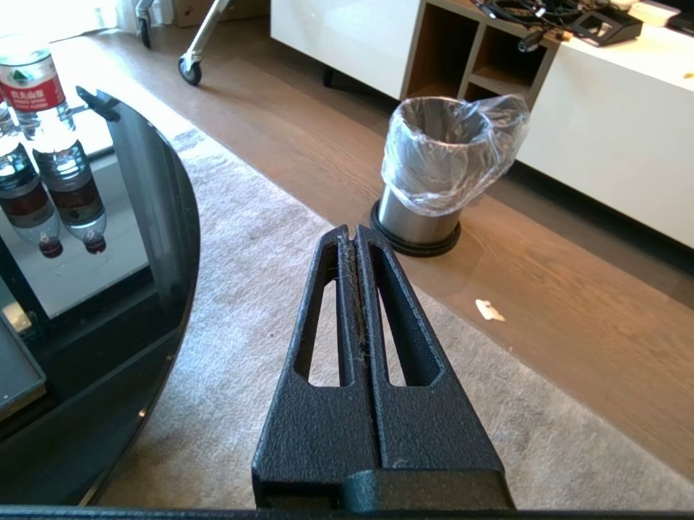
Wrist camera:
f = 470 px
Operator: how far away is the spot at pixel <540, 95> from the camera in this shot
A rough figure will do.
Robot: 116 cm
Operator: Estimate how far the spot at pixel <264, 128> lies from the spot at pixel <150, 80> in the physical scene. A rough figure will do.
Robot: 51 cm
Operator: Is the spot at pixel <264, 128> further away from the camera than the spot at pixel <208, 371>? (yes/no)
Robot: yes
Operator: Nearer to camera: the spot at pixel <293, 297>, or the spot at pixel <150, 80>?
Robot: the spot at pixel <293, 297>
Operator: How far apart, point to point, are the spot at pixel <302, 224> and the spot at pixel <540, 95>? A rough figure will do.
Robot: 64 cm
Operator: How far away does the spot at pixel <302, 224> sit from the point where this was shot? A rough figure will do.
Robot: 118 cm
